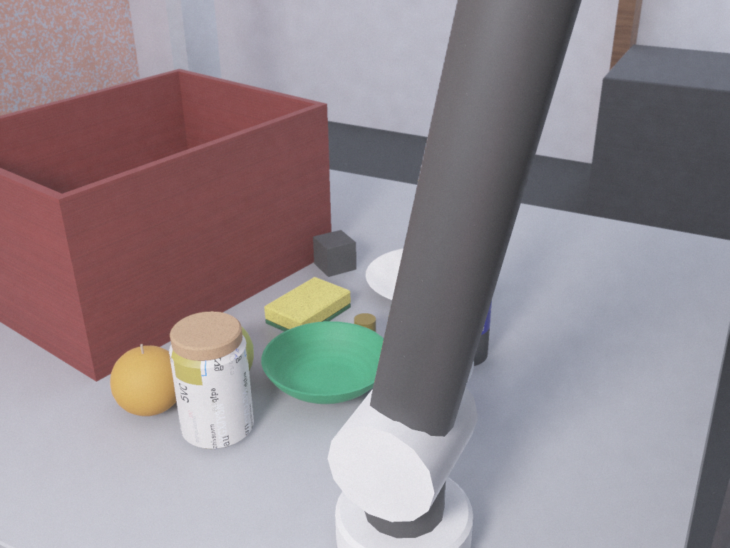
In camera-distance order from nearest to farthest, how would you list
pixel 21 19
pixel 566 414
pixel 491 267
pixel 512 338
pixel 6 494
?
1. pixel 491 267
2. pixel 6 494
3. pixel 566 414
4. pixel 512 338
5. pixel 21 19

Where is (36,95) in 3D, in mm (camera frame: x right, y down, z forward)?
(-1454, -788, 3594)

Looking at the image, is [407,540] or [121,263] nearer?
[407,540]

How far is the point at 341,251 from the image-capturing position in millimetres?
1101

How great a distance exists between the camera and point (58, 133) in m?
1.10

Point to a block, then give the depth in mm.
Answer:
(334,252), 1097 mm

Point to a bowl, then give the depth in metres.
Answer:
[324, 361], 0.927 metres

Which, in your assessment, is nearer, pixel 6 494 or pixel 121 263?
pixel 6 494

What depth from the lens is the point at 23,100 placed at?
353.6 centimetres

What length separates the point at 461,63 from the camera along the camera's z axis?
458mm

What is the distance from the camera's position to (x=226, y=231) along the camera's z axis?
993 millimetres

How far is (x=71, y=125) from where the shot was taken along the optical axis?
1110 millimetres

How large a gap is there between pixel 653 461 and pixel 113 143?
32.91 inches

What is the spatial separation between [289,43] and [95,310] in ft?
9.67

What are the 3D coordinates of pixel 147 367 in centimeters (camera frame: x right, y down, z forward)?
(-21.8, 9.4, 81.6)

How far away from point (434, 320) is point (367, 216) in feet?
2.47

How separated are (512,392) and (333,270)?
333mm

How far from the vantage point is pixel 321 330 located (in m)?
0.94

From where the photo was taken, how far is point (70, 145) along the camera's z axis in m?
1.12
